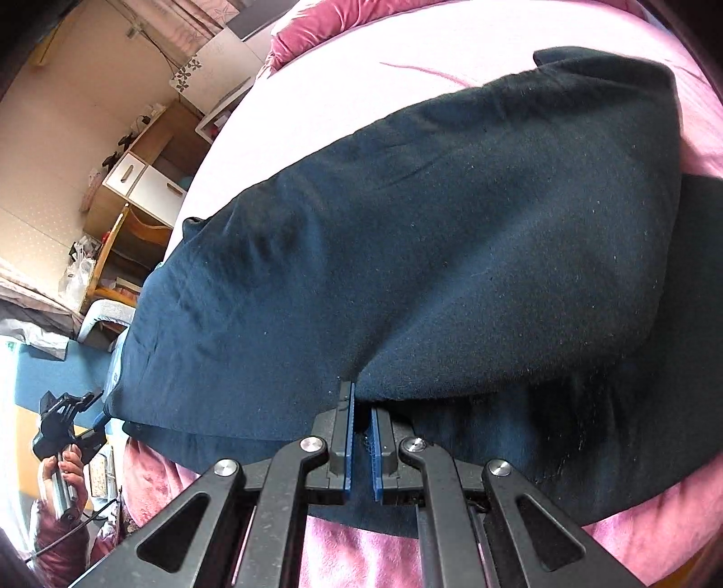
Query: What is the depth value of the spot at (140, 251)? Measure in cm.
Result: Looks like 109.9 cm.
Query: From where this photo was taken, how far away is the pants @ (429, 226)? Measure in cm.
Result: Estimated at 13.1 cm.
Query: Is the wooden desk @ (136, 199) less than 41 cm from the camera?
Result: No
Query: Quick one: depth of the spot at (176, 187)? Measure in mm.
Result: That's 1222 mm.
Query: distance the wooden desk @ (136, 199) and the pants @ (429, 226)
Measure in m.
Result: Just about 1.527 m.
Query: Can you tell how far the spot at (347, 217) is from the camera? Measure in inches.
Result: 6.0 in, roughly.
